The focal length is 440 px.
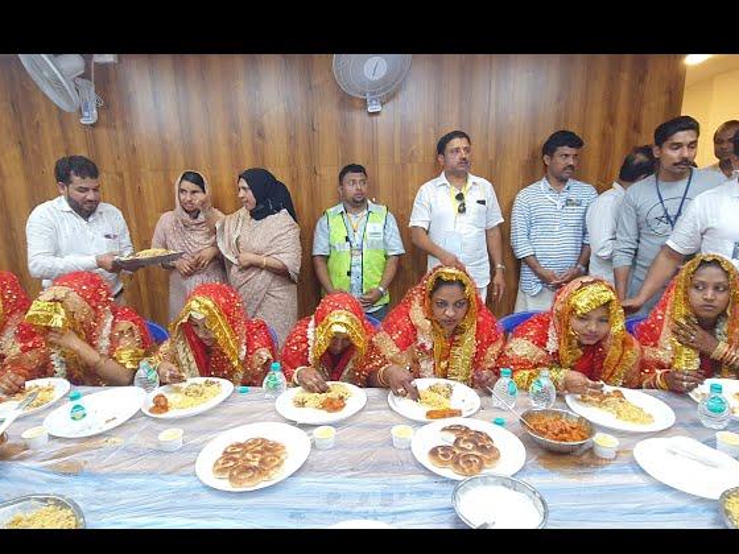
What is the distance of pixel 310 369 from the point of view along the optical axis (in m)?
2.20

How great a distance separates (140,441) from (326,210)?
2.85 meters

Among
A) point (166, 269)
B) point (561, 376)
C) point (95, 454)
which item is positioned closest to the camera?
point (95, 454)

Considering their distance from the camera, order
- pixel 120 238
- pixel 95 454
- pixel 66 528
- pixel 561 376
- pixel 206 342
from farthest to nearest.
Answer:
pixel 120 238 → pixel 206 342 → pixel 561 376 → pixel 95 454 → pixel 66 528

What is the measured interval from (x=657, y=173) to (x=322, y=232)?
270 centimetres

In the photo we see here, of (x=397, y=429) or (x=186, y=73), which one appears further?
(x=186, y=73)

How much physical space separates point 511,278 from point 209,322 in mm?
3239

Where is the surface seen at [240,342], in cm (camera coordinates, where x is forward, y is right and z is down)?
(249, -73, 37)

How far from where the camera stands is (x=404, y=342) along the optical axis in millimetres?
2460

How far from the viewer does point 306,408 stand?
76.4 inches

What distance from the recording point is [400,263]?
451 cm

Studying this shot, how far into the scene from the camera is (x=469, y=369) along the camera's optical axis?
2453mm

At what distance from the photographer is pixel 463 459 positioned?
1526 mm

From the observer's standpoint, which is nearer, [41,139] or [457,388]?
[457,388]

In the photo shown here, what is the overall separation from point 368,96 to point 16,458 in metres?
3.61

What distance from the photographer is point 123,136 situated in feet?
14.4

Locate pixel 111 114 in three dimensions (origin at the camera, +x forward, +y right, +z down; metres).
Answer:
(4.35, -2.50, -1.58)

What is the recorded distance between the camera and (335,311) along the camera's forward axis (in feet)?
7.60

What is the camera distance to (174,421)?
188 cm

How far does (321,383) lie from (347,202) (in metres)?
2.20

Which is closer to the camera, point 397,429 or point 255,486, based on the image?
point 255,486

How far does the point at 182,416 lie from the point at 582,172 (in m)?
4.12

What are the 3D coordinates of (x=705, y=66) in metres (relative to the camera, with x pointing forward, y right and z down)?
(7.44, 5.55, -3.47)
